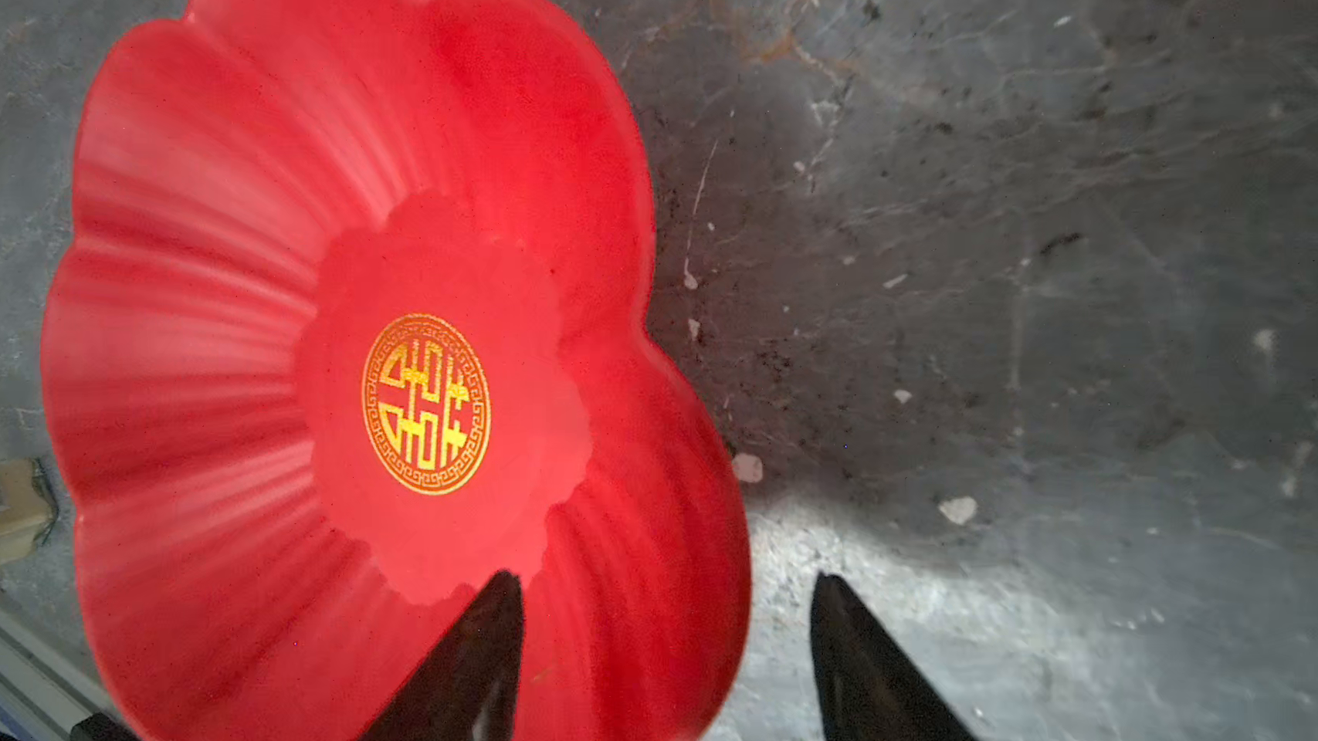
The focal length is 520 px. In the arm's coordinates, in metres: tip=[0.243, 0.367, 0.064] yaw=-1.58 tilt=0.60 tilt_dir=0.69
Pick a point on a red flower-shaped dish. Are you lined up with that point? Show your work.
Red flower-shaped dish: pixel (368, 401)
Where the gripper would land if lowered vertically: (742, 489)
Gap right in the picture ~ -0.141 m
Gap up in the picture ~ 0.013 m
Picture right, in the arm's axes = (cos(yaw), sin(yaw)) = (cos(-1.58), sin(-1.58)) = (-0.009, -1.000)
Picture up, in the arm's axes = (-sin(yaw), cos(yaw)) = (1.000, -0.009)
Move = gap right * picture right + gap up * picture up = -0.141 * (-0.009, -1.000) + 0.013 * (1.000, -0.009) = (0.014, 0.141) m
Target = tip + move = (0.243, 0.367) + (0.014, 0.141) = (0.257, 0.508) m
Distance to move = sqrt(0.014**2 + 0.141**2) = 0.142 m
Lined up (within 0.02 m)? 0.142 >= 0.02, so no
